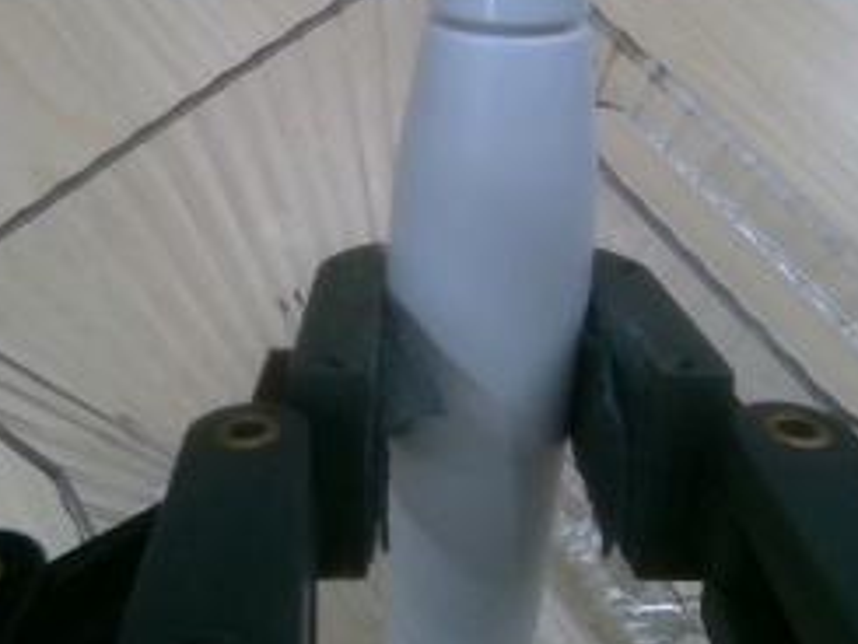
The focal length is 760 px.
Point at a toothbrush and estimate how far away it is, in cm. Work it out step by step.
Pixel: (495, 166)
Edge pixels: (390, 254), (589, 256)
Apparent size = √((589 - 390)² + (256 - 254)²) = 199 px
True size ≈ 2.3 cm
Depth = focal length × true size / apparent size = 760 × 2.3 / 199 = 8.8 cm
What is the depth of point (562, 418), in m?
0.093
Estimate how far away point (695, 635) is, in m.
0.170
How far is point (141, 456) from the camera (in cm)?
18.8
